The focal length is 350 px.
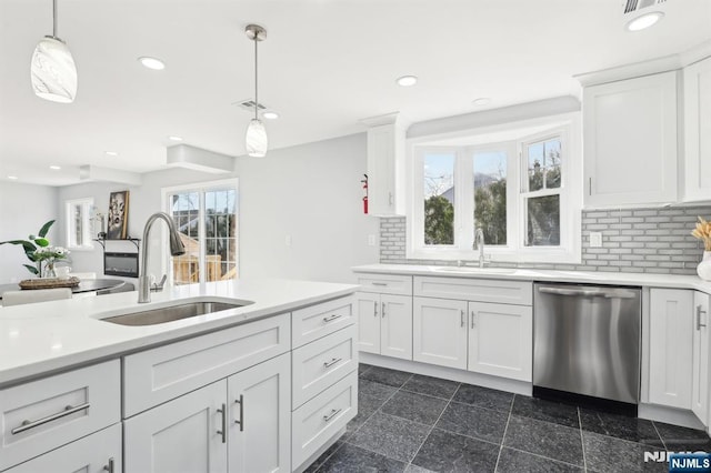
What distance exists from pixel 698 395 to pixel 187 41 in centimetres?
359

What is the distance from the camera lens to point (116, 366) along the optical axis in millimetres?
931

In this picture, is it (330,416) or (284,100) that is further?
(284,100)

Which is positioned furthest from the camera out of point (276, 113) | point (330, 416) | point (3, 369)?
point (276, 113)

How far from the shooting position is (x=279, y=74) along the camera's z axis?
2469 millimetres

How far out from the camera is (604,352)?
230cm

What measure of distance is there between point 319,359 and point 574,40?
7.60ft

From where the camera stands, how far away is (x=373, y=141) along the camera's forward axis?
11.4ft

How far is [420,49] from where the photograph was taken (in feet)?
7.03

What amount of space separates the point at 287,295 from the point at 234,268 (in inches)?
142

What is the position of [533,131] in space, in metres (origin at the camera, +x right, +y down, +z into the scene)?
(1.61, -0.95, 3.13)

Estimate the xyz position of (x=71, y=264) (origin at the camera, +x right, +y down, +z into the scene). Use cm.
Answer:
(-601, 60, 735)

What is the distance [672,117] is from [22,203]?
10.1m

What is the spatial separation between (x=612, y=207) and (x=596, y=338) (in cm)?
95

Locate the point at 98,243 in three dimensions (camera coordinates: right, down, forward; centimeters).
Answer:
(-506, 14, 684)

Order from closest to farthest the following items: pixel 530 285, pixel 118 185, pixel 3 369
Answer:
pixel 3 369
pixel 530 285
pixel 118 185

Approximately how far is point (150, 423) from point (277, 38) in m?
1.97

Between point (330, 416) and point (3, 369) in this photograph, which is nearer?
point (3, 369)

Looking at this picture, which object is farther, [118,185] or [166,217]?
[118,185]

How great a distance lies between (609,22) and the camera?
1.87m

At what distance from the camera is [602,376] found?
2.31 meters

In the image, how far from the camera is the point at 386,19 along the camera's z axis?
1859 millimetres

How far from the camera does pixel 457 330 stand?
9.21ft
